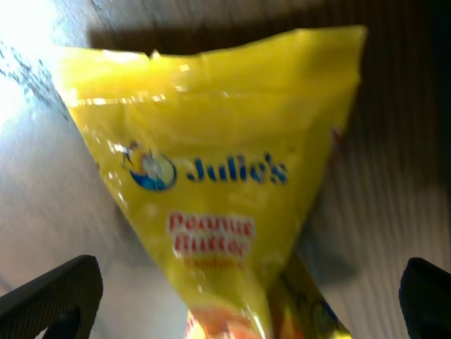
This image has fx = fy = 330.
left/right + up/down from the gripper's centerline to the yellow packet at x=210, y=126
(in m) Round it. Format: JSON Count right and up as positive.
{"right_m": -0.01, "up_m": 0.05}
